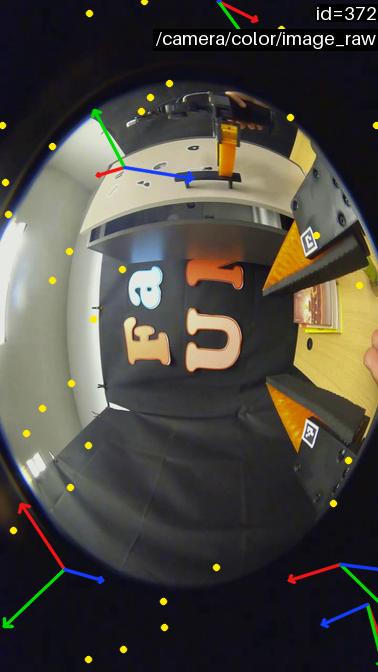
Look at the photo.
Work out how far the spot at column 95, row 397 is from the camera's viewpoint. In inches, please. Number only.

66.0

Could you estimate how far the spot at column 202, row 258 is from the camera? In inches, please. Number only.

27.3

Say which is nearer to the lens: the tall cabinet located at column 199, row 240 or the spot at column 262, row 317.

tall cabinet located at column 199, row 240

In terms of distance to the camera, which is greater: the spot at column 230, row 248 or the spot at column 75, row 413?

spot at column 75, row 413

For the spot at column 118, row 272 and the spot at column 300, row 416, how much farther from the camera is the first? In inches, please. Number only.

33.5

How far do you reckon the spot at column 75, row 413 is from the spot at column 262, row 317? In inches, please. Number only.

116.5

